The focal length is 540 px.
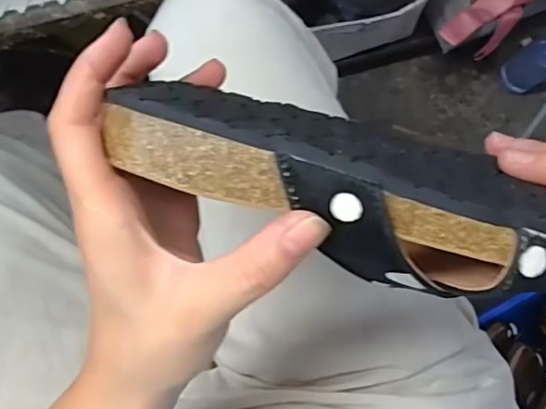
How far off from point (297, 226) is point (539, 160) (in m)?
0.114

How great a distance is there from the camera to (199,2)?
1.275 ft

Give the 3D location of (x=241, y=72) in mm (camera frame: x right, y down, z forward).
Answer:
(-22, -97, 390)

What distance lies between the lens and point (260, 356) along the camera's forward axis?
38.9 cm

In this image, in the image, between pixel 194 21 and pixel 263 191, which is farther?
pixel 194 21

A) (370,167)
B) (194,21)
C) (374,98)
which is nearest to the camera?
(370,167)

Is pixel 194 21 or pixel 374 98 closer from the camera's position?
pixel 194 21

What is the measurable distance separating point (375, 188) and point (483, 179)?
5.2cm

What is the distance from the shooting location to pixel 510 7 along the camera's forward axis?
0.628 meters

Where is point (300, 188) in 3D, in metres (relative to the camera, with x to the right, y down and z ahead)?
(0.010, -0.006, 0.191)

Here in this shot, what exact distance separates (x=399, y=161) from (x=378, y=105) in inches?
29.80

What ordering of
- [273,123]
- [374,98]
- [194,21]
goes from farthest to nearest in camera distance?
[374,98] > [194,21] > [273,123]

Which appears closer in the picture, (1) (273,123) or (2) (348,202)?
(2) (348,202)

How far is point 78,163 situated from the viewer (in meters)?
0.211

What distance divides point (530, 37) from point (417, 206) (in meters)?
0.876

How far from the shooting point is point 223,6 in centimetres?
39.1

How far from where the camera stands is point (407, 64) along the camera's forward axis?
0.965 meters

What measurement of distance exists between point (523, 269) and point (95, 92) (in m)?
0.171

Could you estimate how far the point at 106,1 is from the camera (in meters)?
0.492

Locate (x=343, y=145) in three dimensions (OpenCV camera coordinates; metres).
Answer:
(0.027, -0.023, 0.203)

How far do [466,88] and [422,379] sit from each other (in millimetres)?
700

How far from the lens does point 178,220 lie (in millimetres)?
261

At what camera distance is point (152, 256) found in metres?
0.210
